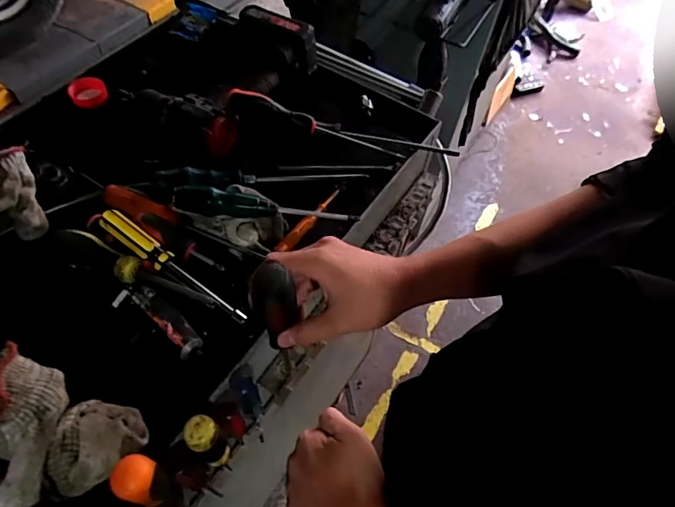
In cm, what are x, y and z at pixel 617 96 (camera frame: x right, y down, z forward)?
(144.8, -81.0, 238.7)

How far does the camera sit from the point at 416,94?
68.4cm

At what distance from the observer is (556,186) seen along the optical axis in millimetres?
1982

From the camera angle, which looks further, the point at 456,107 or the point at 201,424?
the point at 456,107

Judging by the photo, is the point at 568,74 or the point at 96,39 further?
the point at 568,74

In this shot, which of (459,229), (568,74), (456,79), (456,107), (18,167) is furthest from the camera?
(568,74)

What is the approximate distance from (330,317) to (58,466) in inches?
9.48

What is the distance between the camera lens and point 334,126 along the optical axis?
58.8 centimetres

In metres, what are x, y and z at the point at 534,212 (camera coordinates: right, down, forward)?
(0.168, -0.035, 0.394)

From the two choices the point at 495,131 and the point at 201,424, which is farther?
the point at 495,131

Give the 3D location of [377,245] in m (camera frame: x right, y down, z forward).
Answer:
(0.052, -0.011, 0.601)

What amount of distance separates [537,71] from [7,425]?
2.698m

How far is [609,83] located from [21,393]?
2875 millimetres

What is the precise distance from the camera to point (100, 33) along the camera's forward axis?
2.059 m

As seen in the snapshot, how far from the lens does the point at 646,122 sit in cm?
232.7

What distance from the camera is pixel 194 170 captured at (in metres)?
0.511

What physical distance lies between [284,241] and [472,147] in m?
1.799

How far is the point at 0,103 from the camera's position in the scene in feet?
5.855

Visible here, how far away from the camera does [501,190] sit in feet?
6.426

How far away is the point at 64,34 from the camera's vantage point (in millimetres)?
1997

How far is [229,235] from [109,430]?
214 mm

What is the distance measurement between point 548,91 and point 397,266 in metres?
2.363

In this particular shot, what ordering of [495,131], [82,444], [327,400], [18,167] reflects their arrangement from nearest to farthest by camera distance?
[82,444] < [18,167] < [327,400] < [495,131]
